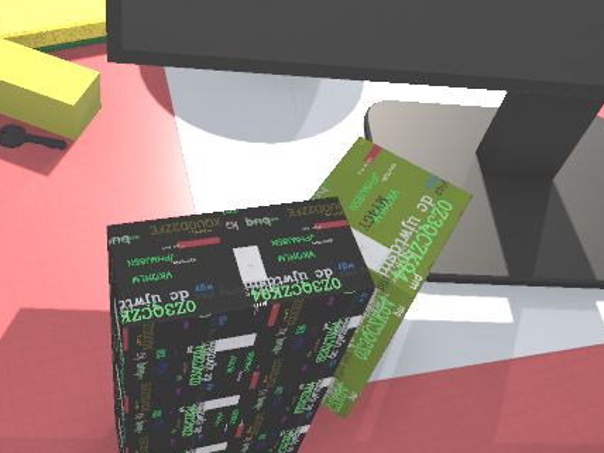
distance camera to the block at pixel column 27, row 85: 48.9 cm
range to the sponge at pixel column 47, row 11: 55.7 cm
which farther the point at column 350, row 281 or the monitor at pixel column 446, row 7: the monitor at pixel column 446, row 7
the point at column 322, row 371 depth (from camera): 31.0 cm
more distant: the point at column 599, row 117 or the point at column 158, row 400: the point at column 599, row 117
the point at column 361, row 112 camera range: 58.5 cm
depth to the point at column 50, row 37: 55.2 cm
